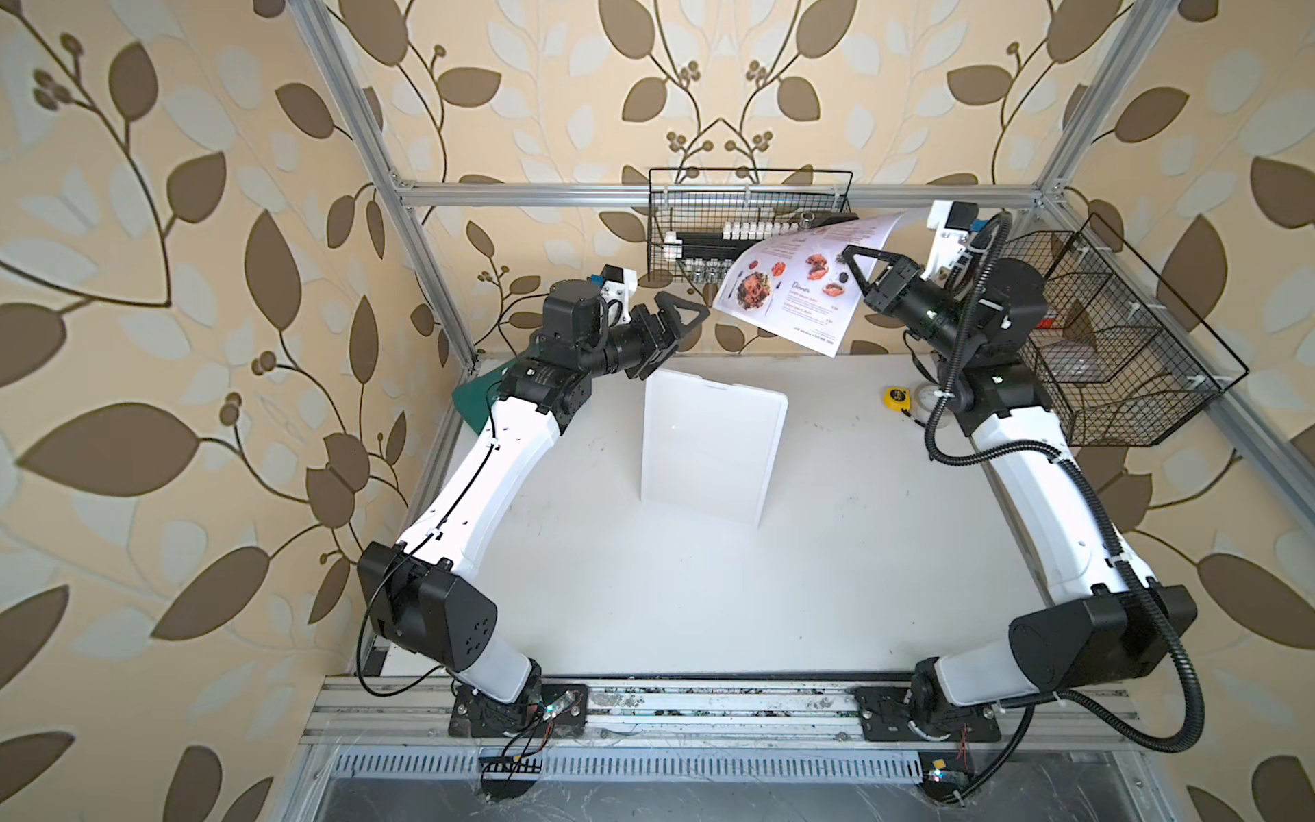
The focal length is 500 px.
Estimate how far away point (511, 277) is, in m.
1.09
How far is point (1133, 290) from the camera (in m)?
0.73
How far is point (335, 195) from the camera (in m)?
0.82
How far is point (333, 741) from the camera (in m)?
0.73
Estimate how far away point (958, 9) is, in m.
0.73
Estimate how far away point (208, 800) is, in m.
0.61
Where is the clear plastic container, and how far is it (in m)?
(1066, 363), 0.739 m
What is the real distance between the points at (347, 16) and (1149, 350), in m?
1.25
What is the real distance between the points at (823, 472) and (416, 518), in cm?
84.7
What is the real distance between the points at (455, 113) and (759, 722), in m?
1.09
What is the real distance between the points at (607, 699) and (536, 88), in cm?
97.1
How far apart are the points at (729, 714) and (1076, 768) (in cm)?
49.0
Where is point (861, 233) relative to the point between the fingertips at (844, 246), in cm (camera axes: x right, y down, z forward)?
2.2, -1.6, -0.1
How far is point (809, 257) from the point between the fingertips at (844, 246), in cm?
5.0
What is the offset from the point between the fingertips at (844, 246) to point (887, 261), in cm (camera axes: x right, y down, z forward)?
3.8, 3.0, -4.1
